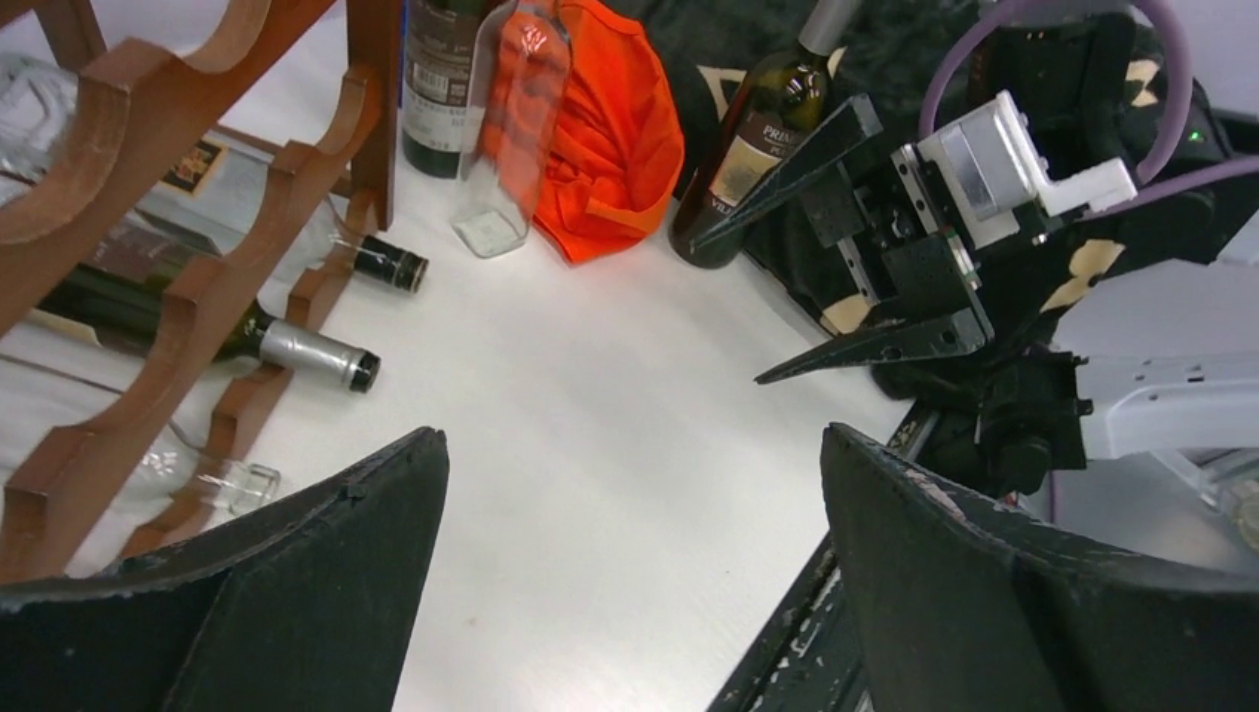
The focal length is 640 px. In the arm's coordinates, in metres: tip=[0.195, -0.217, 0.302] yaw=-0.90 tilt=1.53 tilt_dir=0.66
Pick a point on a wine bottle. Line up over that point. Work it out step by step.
Wine bottle: at (438, 45)
Spot straight below the gripper: (487, 677)
Gap right in the image ~ -0.109 m
Gap up in the image ~ 0.407 m
Image right, in the arm's axes = (cos(yaw), sin(yaw)) = (cos(-0.90), sin(-0.90)) = (0.622, -0.783)
Image up, in the arm's axes = (-sin(yaw), cos(yaw)) = (0.783, 0.622)
Move = gap right * image right + gap up * image up = -0.109 * (0.622, -0.783) + 0.407 * (0.783, 0.622) = (0.251, 0.339) m
New position = tip + move = (0.195, -0.217) + (0.251, 0.339) = (0.446, 0.122) m
Distance to move = sqrt(0.251**2 + 0.339**2) = 0.422 m
Lined up to begin with (within 0.02 m)? 0.422 >= 0.02, so no
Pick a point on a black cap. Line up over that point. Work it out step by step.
Black cap: at (368, 362)
Spot straight below the gripper: (487, 677)
Gap right in the image ~ -0.105 m
Gap up in the image ~ 0.173 m
Image right, in the arm's axes = (cos(yaw), sin(yaw)) = (cos(-0.90), sin(-0.90)) = (0.622, -0.783)
Image up, in the arm's axes = (-sin(yaw), cos(yaw)) = (0.783, 0.622)
Move = gap right * image right + gap up * image up = -0.105 * (0.622, -0.783) + 0.173 * (0.783, 0.622) = (0.070, 0.190) m
New position = tip + move = (0.195, -0.217) + (0.070, 0.190) = (0.265, -0.027) m
Distance to move = sqrt(0.070**2 + 0.190**2) = 0.202 m
Lined up to begin with (within 0.02 m)? 0.202 >= 0.02, so no
